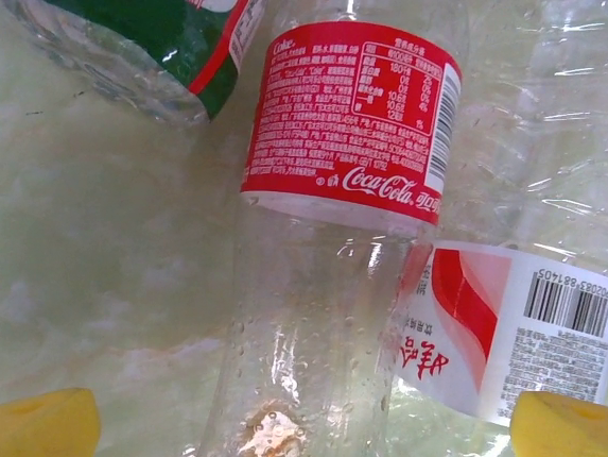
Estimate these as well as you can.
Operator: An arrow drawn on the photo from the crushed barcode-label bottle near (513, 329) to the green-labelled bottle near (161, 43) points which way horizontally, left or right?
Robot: left
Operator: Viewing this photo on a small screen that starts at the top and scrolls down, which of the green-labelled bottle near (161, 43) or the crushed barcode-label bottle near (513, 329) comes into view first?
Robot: the green-labelled bottle
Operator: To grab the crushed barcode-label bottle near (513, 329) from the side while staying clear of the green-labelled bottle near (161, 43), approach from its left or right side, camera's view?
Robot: right
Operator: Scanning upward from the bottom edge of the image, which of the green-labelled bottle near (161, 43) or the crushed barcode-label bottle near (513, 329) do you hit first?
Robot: the crushed barcode-label bottle
